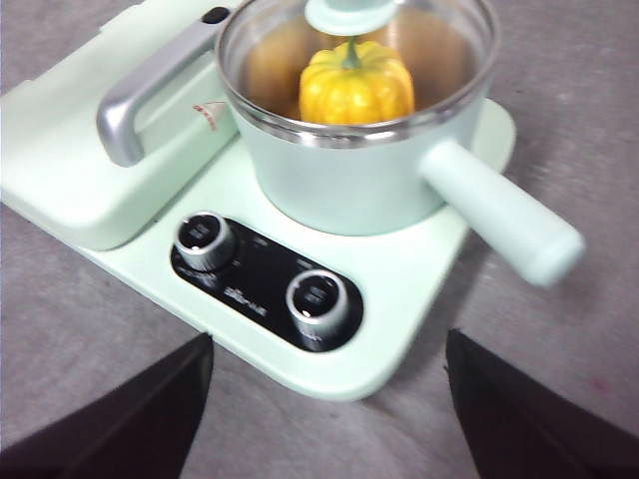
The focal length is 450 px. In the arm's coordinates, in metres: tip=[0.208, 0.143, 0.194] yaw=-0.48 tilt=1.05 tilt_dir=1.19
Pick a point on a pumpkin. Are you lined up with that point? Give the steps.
Pumpkin: at (355, 82)
Going straight down, the gripper lands at: (373, 477)
Offset right in the image ≈ 0.008 m, after correcting for the viewing angle (in raw pixels, the point is left of the landing spot)
Offset up in the image ≈ 0.206 m
Image right, in the arm's axes = (cos(yaw), sin(yaw)) = (cos(-0.48), sin(-0.48)) = (0.887, -0.462)
Image up, in the arm's axes = (-sin(yaw), cos(yaw)) = (0.462, 0.887)
Move = offset right × image right + offset up × image up = 0.008 × (0.887, -0.462) + 0.206 × (0.462, 0.887) = (0.102, 0.179) m
Target = tip + move = (0.208, 0.143) + (0.102, 0.179) = (0.310, 0.322) m
Length of the move = √(0.102² + 0.179²) = 0.206 m
Lined up (within 0.02 m)? 0.206 ≥ 0.02, so no
